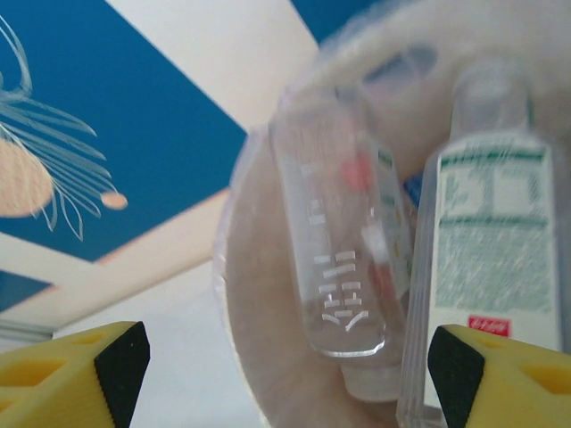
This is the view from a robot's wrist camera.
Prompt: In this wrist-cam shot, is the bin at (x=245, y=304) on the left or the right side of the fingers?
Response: left

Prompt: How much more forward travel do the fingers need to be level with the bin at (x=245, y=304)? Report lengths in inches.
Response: 3.3

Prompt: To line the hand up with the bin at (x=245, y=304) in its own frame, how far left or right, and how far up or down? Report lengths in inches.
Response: 0.9 left, then 2.4 down

